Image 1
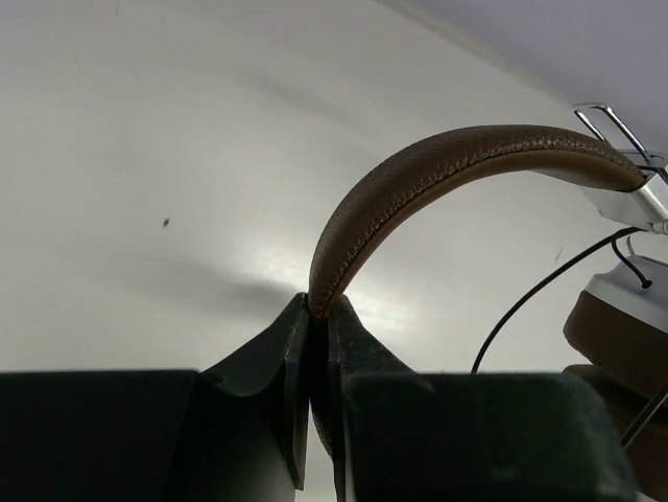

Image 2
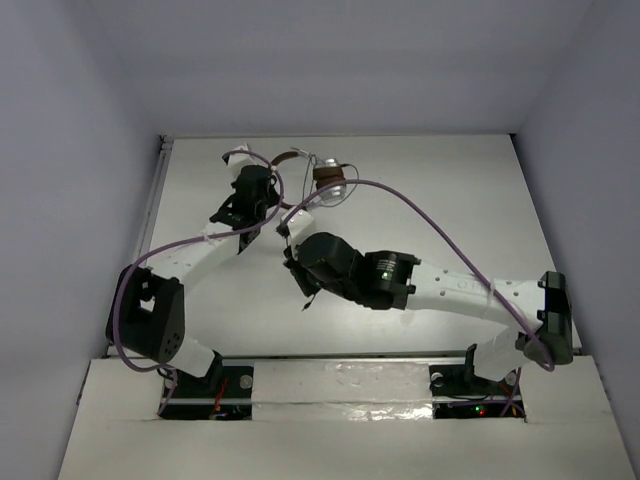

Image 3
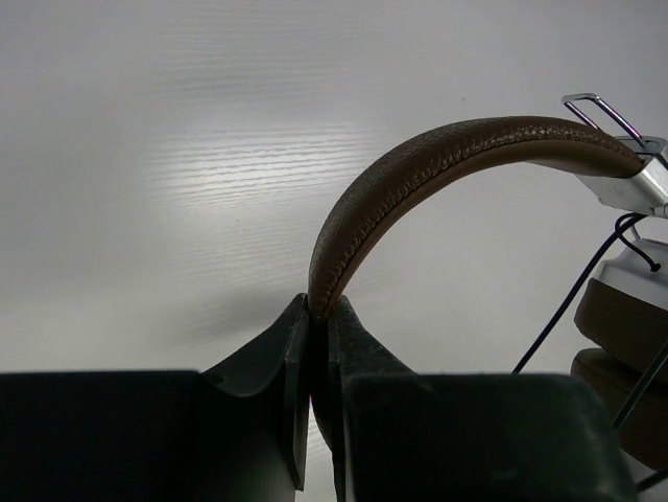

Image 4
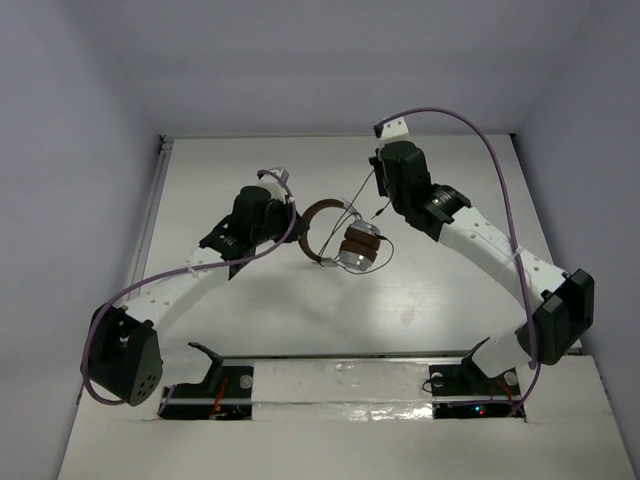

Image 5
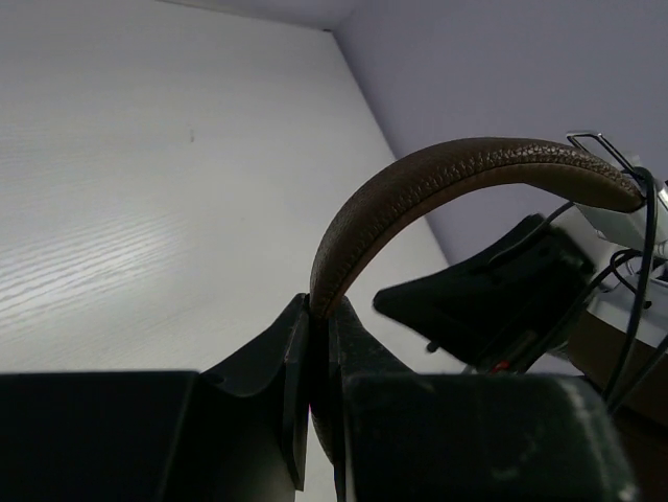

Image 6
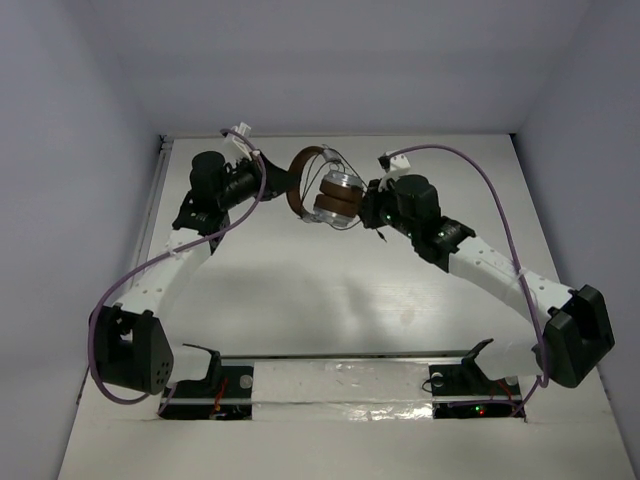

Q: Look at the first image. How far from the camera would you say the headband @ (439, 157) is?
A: About 4.5 in.
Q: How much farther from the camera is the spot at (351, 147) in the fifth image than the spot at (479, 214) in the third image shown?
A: 13.8 in.
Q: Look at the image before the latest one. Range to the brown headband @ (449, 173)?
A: About 4.4 in.
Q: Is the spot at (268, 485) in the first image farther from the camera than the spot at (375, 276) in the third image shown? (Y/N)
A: N.
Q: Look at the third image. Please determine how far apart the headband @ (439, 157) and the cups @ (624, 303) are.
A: About 4.3 in.
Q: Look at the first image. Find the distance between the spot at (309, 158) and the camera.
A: About 13.2 in.
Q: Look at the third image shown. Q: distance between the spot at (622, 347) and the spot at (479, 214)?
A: About 9.1 in.
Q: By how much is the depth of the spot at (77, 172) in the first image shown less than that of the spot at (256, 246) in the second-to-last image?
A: 9.1 in.
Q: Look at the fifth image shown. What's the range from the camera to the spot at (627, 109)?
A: About 24.4 in.
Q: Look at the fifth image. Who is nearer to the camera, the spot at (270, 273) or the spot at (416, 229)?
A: The spot at (270, 273).
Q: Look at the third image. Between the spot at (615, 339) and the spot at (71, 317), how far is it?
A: About 11.0 in.
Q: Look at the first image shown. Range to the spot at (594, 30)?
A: About 16.1 in.
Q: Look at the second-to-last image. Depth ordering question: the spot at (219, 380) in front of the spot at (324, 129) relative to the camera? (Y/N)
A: Y.
